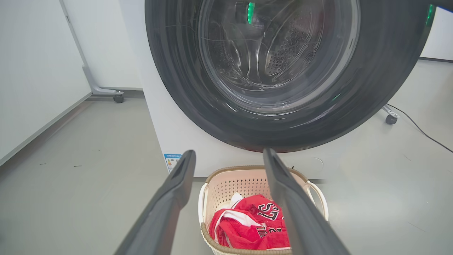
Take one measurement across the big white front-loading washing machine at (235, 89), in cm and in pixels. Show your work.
Physical size ≈ 51.3 cm
Edges: (143, 89), (397, 89)
Apparent size = 397 - 143 = 254 px
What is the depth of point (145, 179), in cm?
60.9
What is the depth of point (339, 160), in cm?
53.4
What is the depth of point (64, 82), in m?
0.775
